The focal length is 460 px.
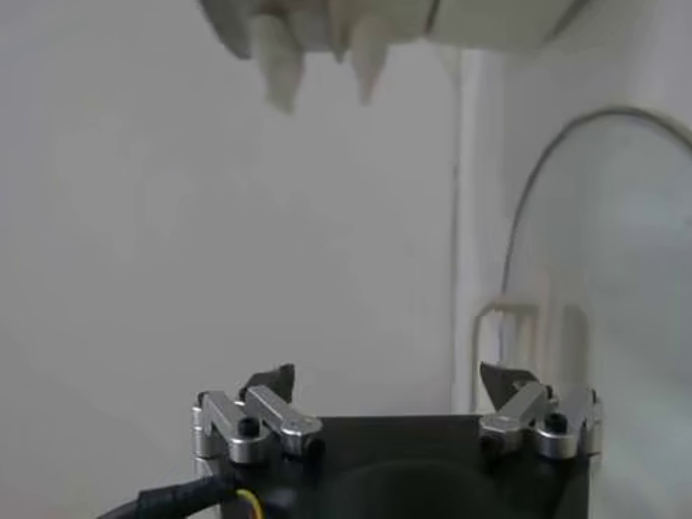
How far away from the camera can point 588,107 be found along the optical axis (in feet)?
0.855

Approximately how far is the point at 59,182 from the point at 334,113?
39.6 cm

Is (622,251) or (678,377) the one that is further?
(622,251)

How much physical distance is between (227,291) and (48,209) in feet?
0.905

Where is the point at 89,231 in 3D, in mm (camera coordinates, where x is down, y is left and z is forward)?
(-39, 362, 665)

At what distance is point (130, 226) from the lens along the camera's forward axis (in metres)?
0.662

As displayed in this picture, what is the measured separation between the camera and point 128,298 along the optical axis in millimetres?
674

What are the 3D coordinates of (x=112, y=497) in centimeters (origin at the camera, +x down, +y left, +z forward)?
(36.4, 35.9, 71.6)

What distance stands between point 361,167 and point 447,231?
14.8 cm

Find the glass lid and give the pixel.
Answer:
(643,284)

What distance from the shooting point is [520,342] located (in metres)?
0.247

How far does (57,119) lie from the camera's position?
2.114 ft

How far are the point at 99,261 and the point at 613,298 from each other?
656 mm

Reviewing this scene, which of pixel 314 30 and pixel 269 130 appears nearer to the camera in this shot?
pixel 314 30

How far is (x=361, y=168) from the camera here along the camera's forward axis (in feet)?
2.079

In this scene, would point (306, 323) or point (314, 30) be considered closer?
point (314, 30)

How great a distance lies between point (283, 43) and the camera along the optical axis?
27.6 centimetres

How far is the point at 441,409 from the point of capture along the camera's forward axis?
66.2 centimetres
